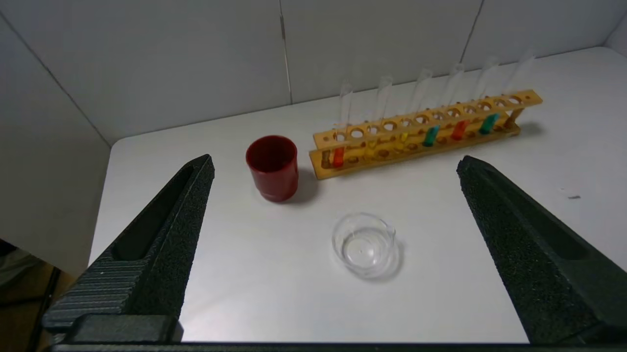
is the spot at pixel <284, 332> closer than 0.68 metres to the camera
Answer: yes
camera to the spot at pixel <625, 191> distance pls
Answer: approximately 0.520 metres
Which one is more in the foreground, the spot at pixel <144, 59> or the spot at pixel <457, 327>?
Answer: the spot at pixel <457, 327>
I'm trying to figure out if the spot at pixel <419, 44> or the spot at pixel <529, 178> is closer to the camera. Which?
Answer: the spot at pixel <529, 178>
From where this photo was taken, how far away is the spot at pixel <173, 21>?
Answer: approximately 0.517 metres
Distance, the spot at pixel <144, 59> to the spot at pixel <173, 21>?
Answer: approximately 0.094 metres
